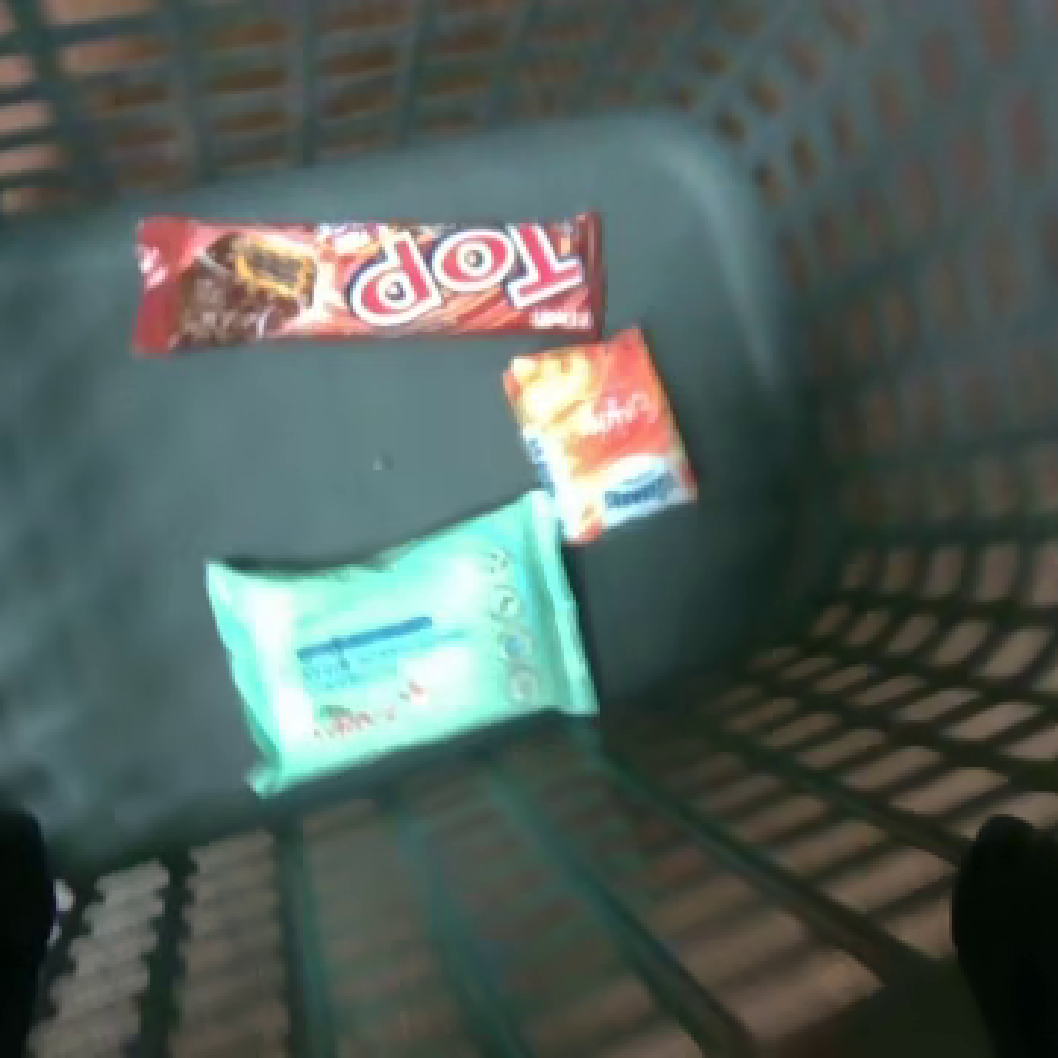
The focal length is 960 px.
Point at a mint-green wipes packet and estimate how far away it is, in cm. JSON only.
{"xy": [404, 648], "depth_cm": 34.1}
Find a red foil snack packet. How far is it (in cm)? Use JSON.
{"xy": [245, 280], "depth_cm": 34.9}
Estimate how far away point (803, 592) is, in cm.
39.2
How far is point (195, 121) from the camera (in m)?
0.306
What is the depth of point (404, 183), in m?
0.372
